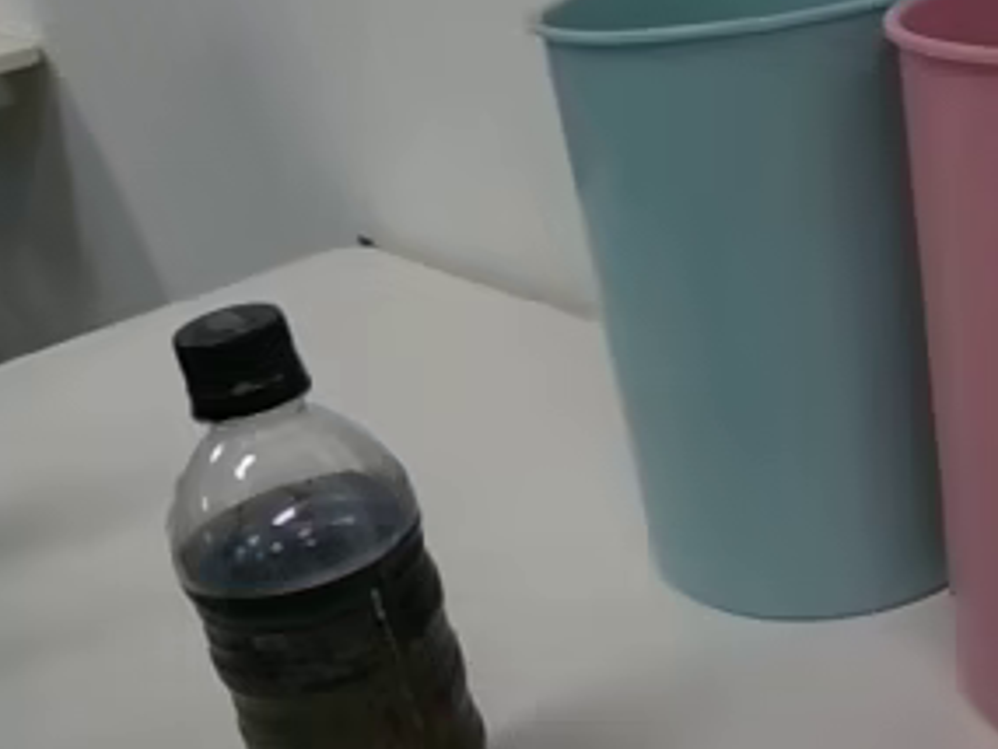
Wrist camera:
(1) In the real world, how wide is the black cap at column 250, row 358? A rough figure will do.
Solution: 28 mm
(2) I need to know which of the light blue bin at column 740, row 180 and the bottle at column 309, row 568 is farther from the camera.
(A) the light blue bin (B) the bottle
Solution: (A)
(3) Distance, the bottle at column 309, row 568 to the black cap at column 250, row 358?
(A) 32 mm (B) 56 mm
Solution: (B)
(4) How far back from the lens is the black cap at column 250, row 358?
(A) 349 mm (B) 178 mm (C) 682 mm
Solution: (A)
